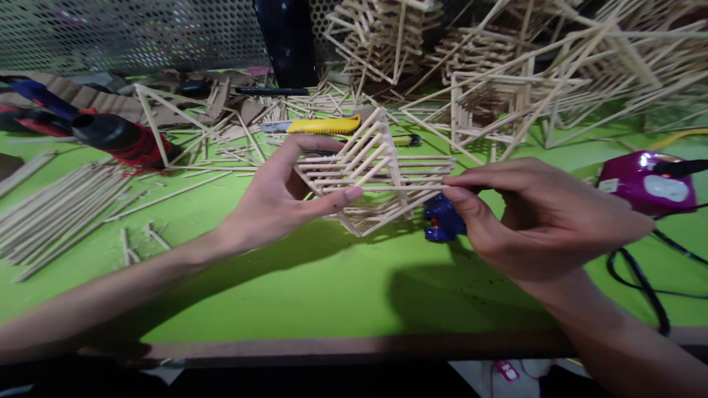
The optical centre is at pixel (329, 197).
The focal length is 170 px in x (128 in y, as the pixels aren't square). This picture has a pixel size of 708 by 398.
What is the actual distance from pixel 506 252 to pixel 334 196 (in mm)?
120

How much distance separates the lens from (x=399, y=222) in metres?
0.229

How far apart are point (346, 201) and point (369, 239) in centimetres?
12.8

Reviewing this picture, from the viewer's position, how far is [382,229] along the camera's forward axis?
0.225 m

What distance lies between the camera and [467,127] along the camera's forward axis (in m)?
0.270

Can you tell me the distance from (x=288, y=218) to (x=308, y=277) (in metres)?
0.143

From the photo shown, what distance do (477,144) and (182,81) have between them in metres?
0.555

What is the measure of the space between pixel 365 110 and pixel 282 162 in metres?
0.247

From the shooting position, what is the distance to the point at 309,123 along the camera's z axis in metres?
0.288

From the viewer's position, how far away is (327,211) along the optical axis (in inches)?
4.58

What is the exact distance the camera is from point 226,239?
0.121 meters

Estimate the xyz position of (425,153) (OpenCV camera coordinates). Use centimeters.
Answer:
(15.2, -9.2, 27.4)

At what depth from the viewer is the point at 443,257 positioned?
0.209 metres

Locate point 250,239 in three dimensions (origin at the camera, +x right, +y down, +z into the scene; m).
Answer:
(-0.056, 0.039, 0.120)

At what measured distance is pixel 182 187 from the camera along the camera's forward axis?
270mm

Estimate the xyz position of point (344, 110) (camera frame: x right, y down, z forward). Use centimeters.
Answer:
(2.6, -20.6, 31.2)

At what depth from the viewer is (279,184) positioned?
12.5 centimetres
